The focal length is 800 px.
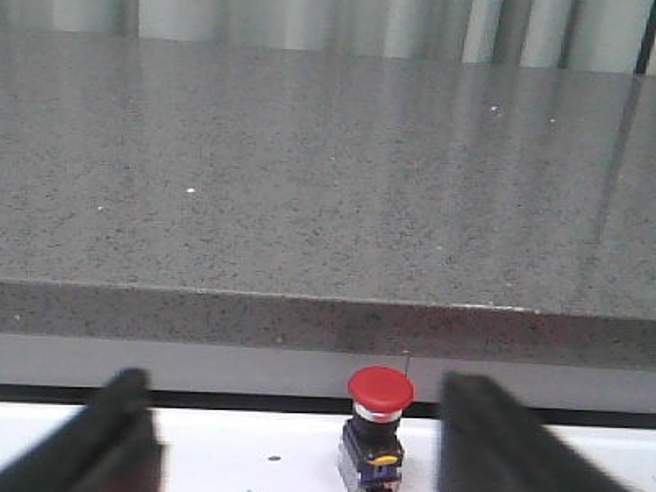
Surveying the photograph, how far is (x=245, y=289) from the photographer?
0.52 metres

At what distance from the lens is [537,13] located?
3.650 ft

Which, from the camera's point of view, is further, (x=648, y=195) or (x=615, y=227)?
(x=648, y=195)

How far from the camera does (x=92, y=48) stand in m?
1.02

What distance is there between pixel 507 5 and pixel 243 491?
851 millimetres

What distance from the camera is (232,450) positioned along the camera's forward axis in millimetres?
521

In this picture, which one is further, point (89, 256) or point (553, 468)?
point (89, 256)

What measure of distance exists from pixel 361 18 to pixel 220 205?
582 mm

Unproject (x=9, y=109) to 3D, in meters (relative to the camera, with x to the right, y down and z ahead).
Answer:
(-0.313, -0.134, 0.785)

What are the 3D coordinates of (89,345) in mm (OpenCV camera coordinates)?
(-159, 66, 533)

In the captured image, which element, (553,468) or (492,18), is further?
(492,18)

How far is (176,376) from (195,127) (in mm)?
313

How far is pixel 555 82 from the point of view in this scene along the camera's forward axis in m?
1.07

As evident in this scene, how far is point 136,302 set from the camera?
51.1 cm

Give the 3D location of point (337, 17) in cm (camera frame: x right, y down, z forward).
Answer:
(1.2, -31.7, 111.4)

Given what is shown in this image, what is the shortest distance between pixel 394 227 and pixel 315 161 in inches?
5.57

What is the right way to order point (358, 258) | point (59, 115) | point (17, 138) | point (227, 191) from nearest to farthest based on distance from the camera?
point (358, 258)
point (227, 191)
point (17, 138)
point (59, 115)

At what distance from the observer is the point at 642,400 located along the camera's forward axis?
0.57 m

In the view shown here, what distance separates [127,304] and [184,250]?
0.204 ft

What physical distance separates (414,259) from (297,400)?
0.13 m

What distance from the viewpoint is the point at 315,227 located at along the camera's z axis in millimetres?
608

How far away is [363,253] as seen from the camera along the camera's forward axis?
0.58 meters

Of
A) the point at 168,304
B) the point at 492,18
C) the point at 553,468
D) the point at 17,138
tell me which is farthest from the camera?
the point at 492,18
